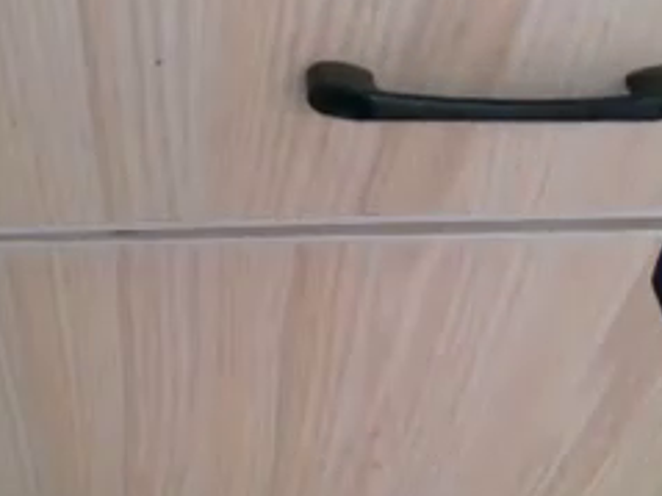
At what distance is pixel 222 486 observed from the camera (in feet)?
1.605

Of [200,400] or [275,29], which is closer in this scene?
[275,29]

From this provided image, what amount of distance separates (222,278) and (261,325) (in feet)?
0.115

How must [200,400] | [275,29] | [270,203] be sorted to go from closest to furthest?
1. [275,29]
2. [270,203]
3. [200,400]

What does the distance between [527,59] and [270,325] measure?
6.11 inches

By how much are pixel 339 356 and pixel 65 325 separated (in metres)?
0.126

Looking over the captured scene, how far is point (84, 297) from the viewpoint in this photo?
374 mm

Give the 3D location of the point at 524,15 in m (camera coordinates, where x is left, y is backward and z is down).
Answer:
(-0.065, -0.322, -0.079)

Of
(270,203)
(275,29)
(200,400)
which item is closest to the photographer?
(275,29)

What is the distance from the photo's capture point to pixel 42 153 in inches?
12.66

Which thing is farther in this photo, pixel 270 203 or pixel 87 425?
pixel 87 425

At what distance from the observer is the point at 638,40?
341 mm

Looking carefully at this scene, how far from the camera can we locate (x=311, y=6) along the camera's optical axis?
300 mm

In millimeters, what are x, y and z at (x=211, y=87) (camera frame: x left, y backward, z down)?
(42, -316, -55)

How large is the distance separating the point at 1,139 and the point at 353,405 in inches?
8.74

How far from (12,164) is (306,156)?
0.357 feet

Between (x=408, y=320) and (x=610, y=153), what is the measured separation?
0.110 m

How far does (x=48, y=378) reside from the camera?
40.6cm

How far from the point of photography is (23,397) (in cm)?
41.2

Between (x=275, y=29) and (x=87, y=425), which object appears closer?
(x=275, y=29)

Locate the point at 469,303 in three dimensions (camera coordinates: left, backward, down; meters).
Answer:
(-0.061, -0.413, 0.025)

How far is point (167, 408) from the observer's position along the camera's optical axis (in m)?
0.434

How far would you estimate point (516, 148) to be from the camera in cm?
36.1
